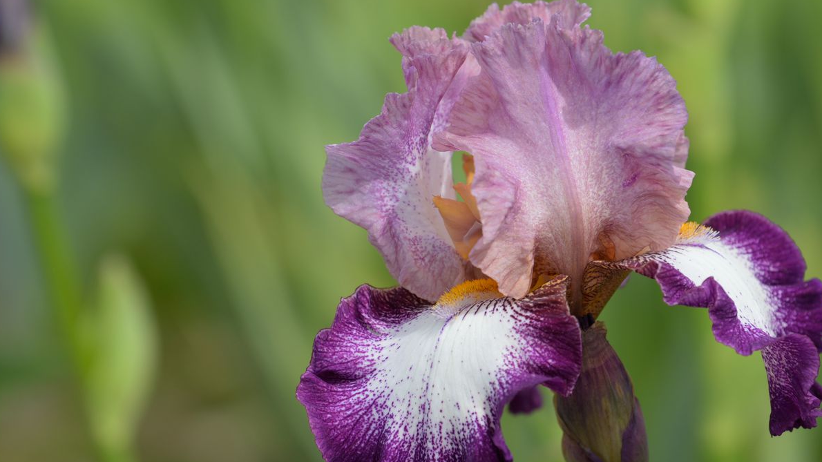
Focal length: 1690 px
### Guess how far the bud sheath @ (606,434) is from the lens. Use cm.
About 40.2 cm from the camera.

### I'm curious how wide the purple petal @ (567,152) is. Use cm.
My estimate is 5.8 cm.

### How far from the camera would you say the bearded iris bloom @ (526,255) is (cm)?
Somewhere near 40.5 cm.

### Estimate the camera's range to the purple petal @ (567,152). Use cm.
Roughly 40.7 cm.

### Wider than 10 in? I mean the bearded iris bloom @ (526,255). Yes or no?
No.

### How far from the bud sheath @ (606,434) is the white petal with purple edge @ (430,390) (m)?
Roughly 0.050 m in a straight line.

